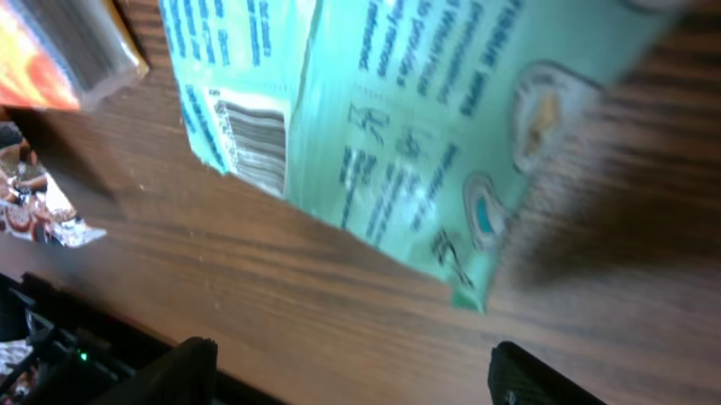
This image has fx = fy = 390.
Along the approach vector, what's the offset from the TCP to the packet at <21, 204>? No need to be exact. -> about 8 centimetres
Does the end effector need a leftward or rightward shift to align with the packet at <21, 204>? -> left
